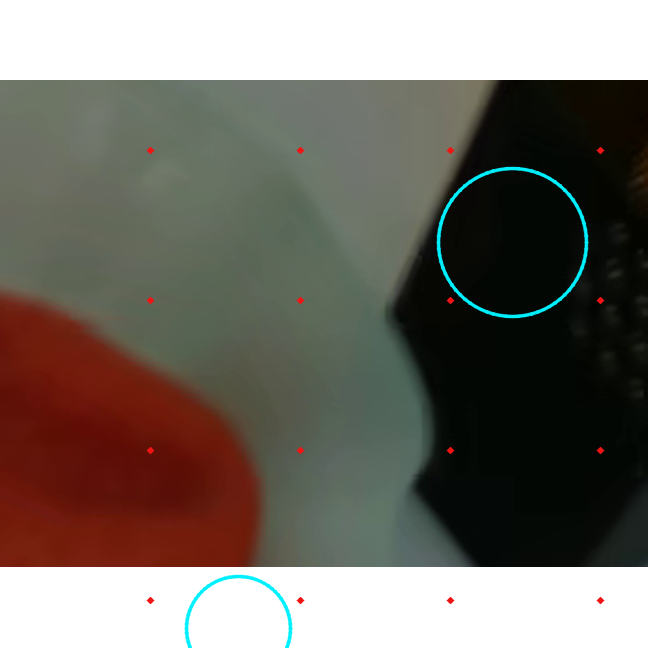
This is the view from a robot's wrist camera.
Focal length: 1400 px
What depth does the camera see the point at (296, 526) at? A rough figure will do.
Approx. 26 cm.

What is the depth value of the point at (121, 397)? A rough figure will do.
Approx. 25 cm.

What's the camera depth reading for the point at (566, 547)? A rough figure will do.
Approx. 29 cm.

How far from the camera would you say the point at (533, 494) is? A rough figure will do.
Approx. 29 cm.

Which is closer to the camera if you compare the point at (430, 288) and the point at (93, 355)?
The point at (93, 355).

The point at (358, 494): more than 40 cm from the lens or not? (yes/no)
No.

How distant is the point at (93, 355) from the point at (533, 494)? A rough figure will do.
Approx. 10 cm.

